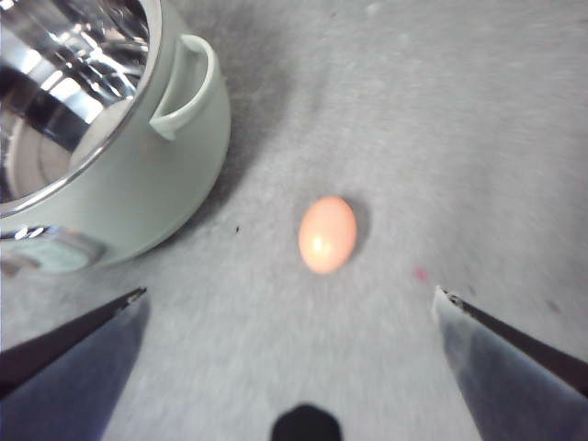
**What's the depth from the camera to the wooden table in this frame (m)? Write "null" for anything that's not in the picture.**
null

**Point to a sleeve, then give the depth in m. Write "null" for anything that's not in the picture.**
null

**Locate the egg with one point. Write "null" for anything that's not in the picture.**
column 326, row 234

